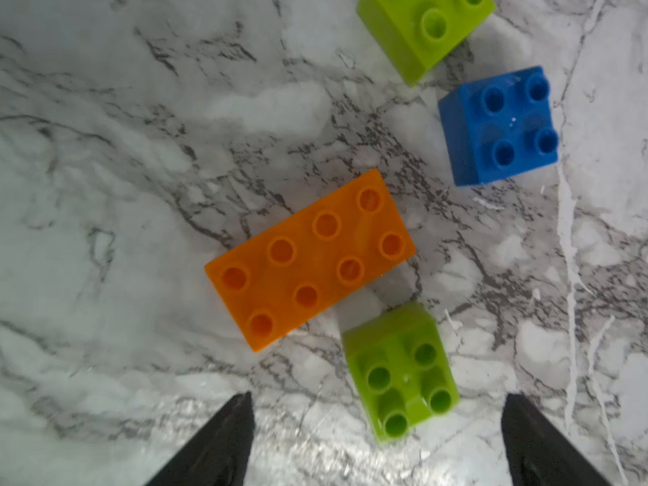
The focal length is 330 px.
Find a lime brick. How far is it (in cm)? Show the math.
Pixel: (401, 371)
Edges: (356, 389), (445, 354)
Span in the image = √((445 − 356)² + (389 − 354)²) = 96 px
Actual span ≈ 3.1 cm
Distance = focal length × actual span ÷ span in the image = 330 × 3.1 ÷ 96 = 10.7 cm
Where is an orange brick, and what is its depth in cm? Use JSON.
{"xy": [308, 258], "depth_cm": 10.6}
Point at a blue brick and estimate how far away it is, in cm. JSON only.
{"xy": [499, 124], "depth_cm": 11.0}
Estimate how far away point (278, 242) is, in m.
0.10
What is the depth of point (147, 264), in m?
0.11
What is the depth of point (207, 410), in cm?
11.4
